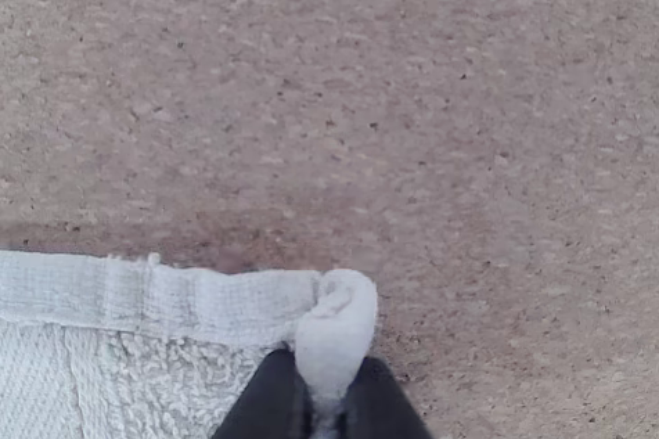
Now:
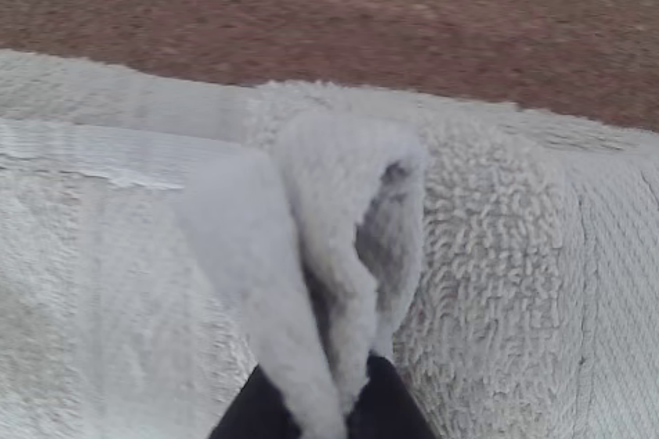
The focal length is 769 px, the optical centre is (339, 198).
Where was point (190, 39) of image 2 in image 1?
out of view
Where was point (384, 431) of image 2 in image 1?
on the gripper
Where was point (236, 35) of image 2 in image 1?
out of view
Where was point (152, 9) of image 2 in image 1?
out of view
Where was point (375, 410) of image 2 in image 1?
on the gripper
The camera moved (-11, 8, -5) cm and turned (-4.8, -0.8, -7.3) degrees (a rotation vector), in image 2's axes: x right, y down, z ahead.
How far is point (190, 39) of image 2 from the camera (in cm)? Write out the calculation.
In image 1: out of view, so can't triangulate
Depth by eye ≈ 16.3 cm
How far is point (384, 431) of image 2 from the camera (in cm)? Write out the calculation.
In image 1: it moves with the camera, so can't triangulate
Depth by eye ≈ 6.8 cm
